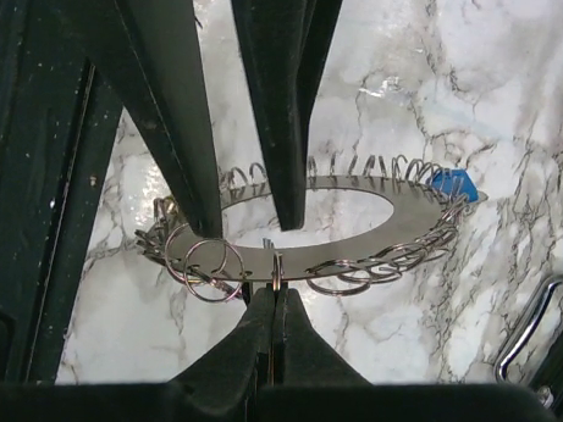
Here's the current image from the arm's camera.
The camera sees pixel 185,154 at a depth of 4.3 in.
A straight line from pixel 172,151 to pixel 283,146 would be 1.0 in long.
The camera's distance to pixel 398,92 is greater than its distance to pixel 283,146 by 8.6 in.
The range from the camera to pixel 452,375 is 14.3 in.
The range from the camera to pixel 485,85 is 12.5 in.
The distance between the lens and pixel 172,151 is 4.2 in.
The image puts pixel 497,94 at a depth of 12.6 in.
